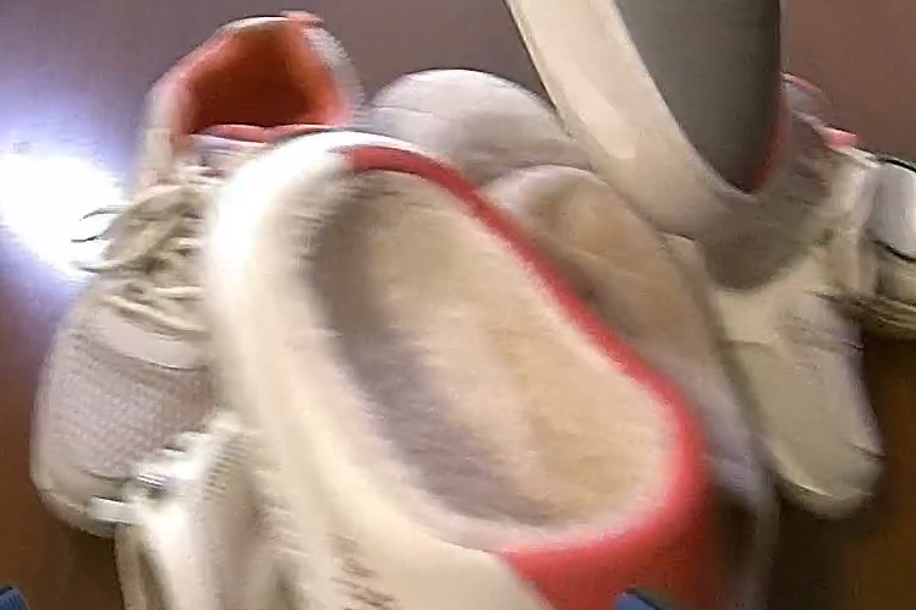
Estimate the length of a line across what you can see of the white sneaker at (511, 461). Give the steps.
Actual span ≈ 11.6 cm
Endpoints: (282, 543), (682, 401)
Apparent span = √((682 − 282)² + (543 − 401)²) = 424 px
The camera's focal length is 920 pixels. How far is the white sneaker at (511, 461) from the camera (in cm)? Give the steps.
Distance from the camera = focal length × actual span / apparent span = 920 × 11.6 / 424 = 25.2 cm
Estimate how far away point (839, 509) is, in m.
0.323
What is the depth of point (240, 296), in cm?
25.1
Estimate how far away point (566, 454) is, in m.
0.244
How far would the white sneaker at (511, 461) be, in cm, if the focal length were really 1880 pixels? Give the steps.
Distance from the camera = focal length × actual span / apparent span = 1880 × 11.6 / 424 = 51.4 cm
